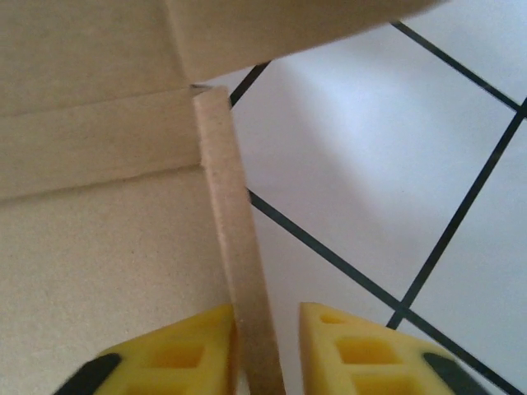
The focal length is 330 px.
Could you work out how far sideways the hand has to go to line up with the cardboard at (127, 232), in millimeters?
left by 50
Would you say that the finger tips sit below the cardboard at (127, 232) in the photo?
yes
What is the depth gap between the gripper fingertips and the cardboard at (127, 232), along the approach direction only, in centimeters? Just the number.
2.9
